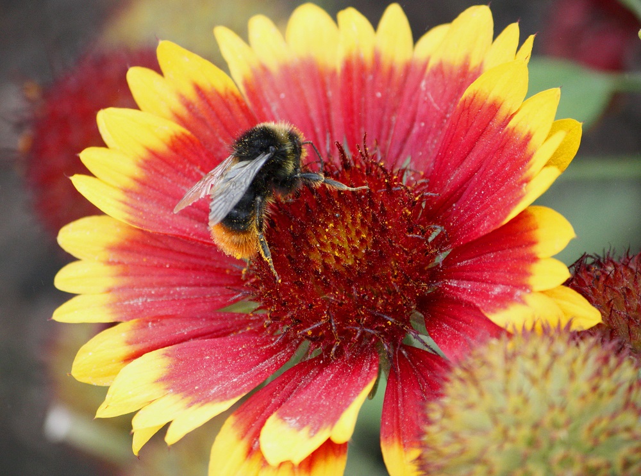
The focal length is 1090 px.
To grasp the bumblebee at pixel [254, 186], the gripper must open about 0.8 cm.
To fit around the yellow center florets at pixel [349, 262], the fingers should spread 2.4 cm.
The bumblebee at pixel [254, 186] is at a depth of 13.9 cm.
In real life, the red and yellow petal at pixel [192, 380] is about 2.5 cm long.
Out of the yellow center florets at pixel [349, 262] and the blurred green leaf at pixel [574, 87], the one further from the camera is the blurred green leaf.
